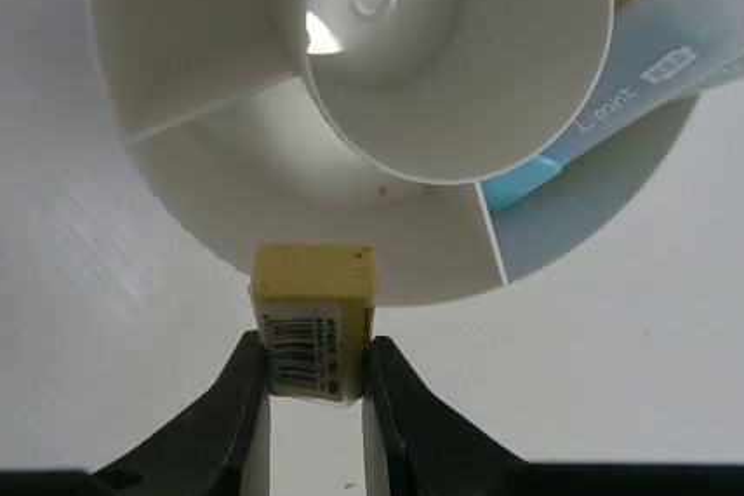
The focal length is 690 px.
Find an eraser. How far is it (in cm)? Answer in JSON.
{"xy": [313, 291], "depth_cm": 11.8}
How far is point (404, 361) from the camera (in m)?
0.121
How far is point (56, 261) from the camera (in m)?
0.261
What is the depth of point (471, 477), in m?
0.072
